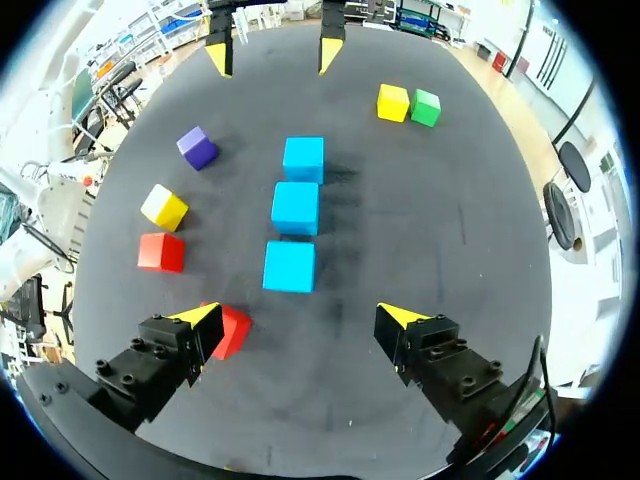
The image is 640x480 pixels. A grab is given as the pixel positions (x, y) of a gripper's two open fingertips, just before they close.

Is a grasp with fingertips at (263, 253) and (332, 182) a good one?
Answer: No

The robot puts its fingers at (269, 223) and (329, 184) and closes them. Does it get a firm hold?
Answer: No

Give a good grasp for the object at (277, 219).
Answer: [[266, 213], [333, 215]]

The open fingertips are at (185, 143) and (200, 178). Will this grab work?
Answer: Yes

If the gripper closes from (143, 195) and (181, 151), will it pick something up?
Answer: No

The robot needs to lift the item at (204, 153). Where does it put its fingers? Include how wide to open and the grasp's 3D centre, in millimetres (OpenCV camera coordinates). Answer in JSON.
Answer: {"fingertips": [[181, 167], [221, 137]], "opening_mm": 54, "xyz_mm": [-113, -87, 195]}

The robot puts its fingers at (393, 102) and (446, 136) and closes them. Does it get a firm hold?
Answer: No

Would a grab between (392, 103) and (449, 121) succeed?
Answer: No

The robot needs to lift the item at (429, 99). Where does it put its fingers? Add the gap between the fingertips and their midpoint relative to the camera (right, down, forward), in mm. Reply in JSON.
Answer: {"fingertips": [[396, 94], [450, 122]], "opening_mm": 76, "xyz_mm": [143, -154, 195]}

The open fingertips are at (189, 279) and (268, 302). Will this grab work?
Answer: No

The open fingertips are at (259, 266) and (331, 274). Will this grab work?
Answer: Yes

